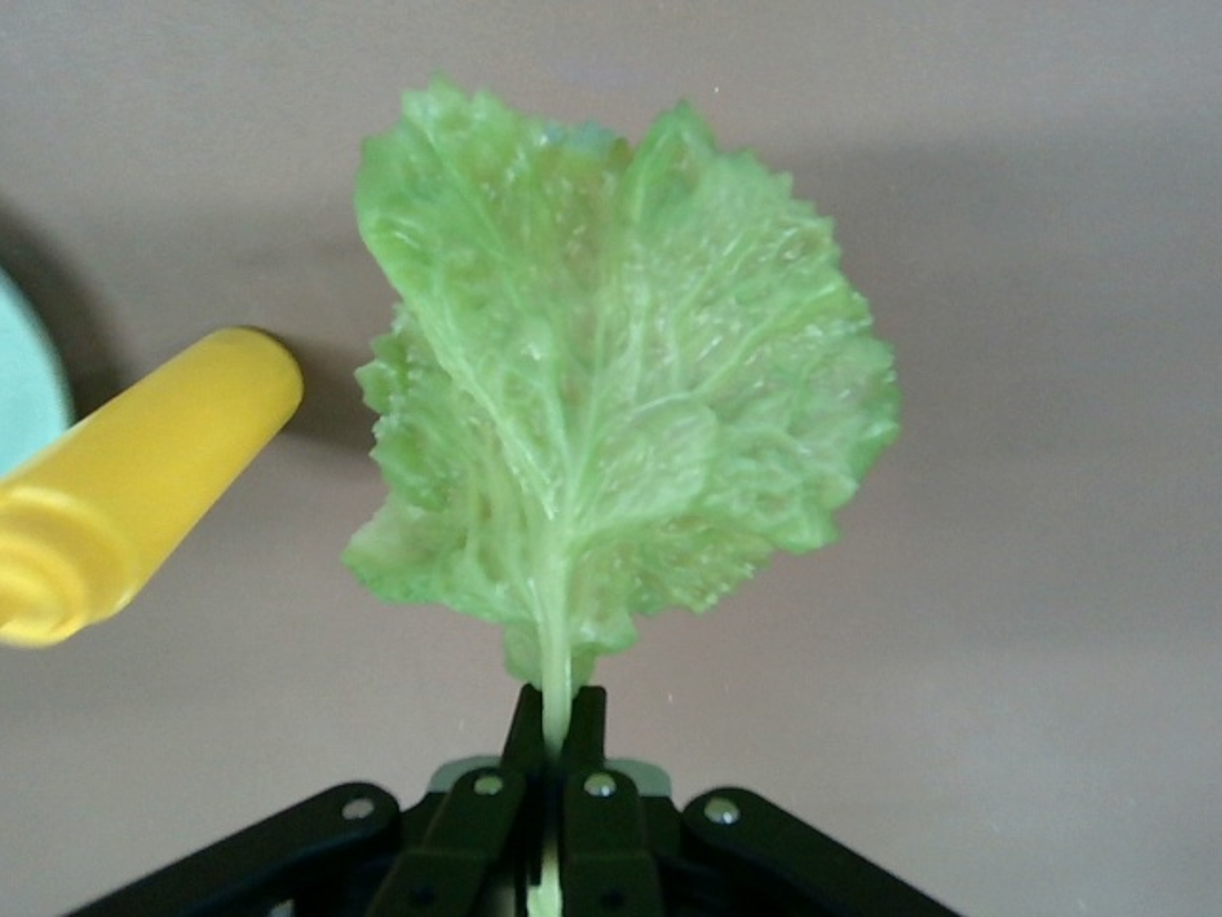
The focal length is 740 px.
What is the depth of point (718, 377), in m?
0.159
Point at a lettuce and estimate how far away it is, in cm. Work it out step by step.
Position in the image: (631, 381)
Edge pixels: (382, 596), (753, 159)
Size in the image = √((753 - 382)² + (596 - 159)²) = 573 px
True size ≈ 13.1 cm
Depth = focal length × true size / size in the image = 740 × 13.1 / 573 = 16.9 cm
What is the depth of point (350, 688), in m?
0.414
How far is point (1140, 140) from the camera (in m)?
0.281
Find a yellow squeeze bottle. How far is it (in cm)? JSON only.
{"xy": [100, 507], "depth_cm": 20.4}
